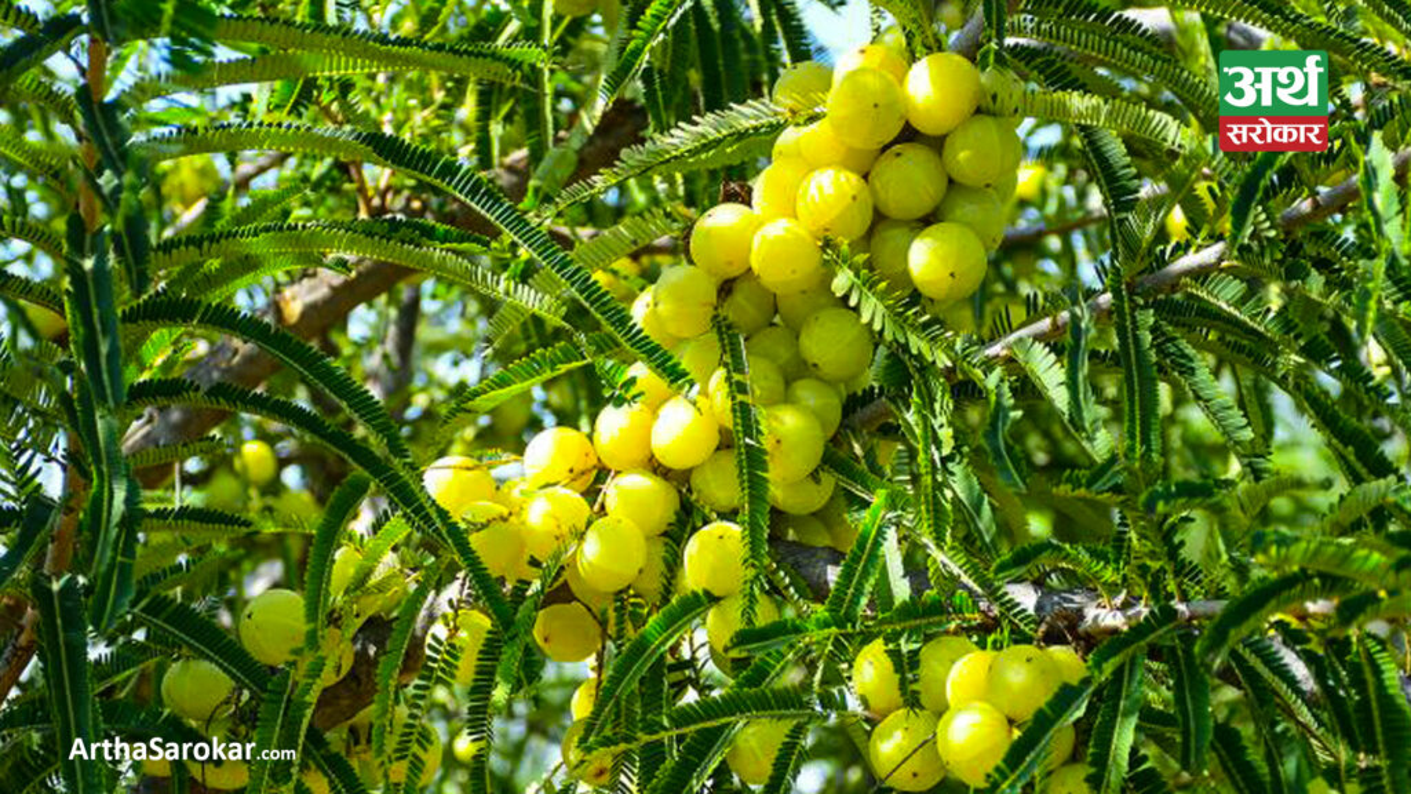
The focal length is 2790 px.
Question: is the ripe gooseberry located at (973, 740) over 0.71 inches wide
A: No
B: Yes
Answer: B

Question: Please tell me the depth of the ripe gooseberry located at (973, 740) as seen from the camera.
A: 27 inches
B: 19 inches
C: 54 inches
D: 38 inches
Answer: D

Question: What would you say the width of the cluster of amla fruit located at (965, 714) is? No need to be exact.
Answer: 3 inches

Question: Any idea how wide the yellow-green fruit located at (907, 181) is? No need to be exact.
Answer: 1 inch

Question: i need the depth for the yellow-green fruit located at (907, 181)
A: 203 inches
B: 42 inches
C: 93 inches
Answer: B

